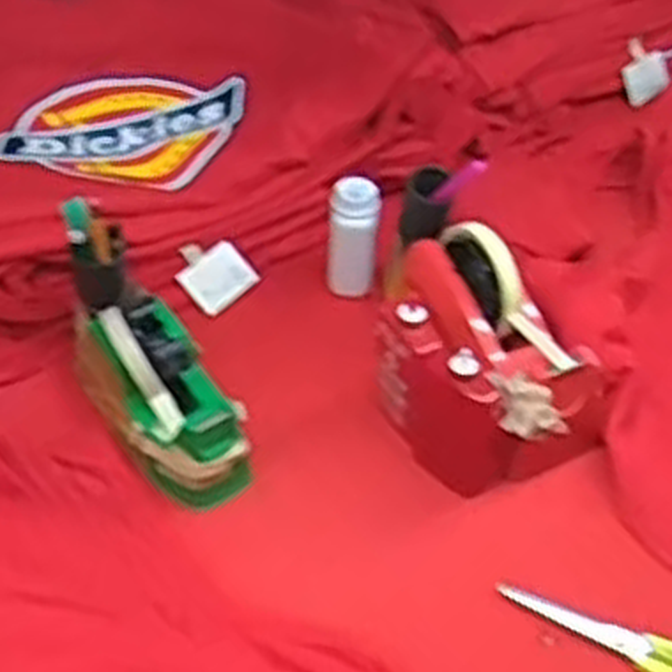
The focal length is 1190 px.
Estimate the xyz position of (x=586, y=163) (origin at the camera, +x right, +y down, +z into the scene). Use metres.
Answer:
(0.234, -0.161, 1.101)

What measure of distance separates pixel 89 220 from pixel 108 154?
0.610 ft

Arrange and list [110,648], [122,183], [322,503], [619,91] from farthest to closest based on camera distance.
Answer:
[619,91] > [122,183] > [322,503] > [110,648]

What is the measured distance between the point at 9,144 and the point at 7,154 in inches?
0.66

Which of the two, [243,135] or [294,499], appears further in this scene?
[243,135]

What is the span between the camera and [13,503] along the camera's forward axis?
30.84 inches

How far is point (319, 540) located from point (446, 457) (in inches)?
4.22

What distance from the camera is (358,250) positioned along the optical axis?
0.944m

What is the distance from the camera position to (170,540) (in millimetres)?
813

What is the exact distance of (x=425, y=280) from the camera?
89.6cm

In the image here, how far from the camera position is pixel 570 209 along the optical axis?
3.381 feet

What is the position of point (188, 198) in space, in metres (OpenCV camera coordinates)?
(-0.119, -0.111, 0.959)

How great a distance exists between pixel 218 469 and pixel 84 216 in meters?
0.195

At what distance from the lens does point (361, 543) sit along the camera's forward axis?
0.823 meters

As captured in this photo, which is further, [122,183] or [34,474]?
[122,183]

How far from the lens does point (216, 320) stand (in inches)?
37.93

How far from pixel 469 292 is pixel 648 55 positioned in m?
0.441

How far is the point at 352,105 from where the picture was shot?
0.992m

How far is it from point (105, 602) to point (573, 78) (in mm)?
673

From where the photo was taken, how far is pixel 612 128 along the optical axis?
1164 mm

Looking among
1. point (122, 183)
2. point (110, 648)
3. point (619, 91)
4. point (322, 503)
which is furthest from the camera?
point (619, 91)

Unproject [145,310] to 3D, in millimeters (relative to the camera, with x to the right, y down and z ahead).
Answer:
(-135, -18, 848)
